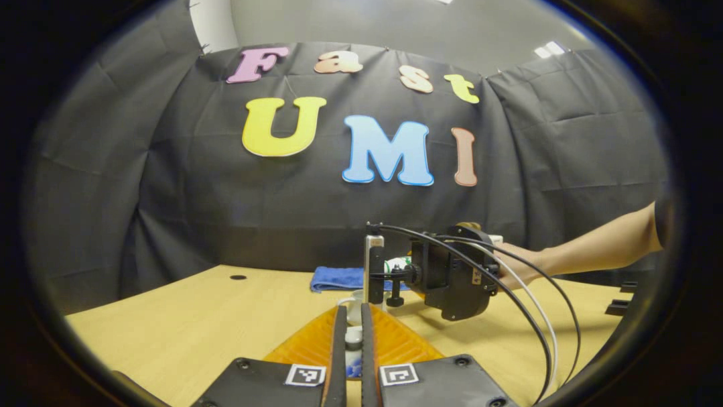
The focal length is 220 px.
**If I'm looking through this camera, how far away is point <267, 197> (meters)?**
Approx. 0.723 meters

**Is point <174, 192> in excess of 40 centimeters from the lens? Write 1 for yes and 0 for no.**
1

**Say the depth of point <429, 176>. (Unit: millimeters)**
Approx. 836 millimeters

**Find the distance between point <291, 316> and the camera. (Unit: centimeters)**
Approx. 36.0 centimeters

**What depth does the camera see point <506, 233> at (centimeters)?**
Approx. 85.5 centimeters

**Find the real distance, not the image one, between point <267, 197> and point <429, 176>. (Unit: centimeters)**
Approx. 63.8 centimeters

